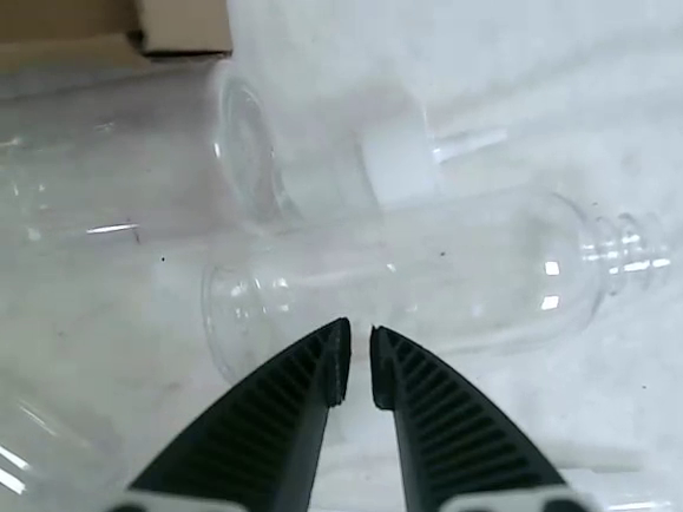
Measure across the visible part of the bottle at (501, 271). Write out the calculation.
Actual size ≈ 13.6 cm
Edge pixels: (206, 325), (662, 242)
Size in pixels = √((662 - 206)² + (325 - 242)²) = 463 px
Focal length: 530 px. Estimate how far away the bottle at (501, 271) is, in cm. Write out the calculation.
Distance = focal length × actual size / size in pixels = 530 × 13.6 / 463 = 15.6 cm
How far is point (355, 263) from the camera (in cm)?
15.4
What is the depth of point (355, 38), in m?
0.133
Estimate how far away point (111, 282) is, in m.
0.158
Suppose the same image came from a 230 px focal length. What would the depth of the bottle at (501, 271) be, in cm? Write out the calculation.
Distance = focal length × actual size / size in pixels = 230 × 13.6 / 463 = 6.8 cm
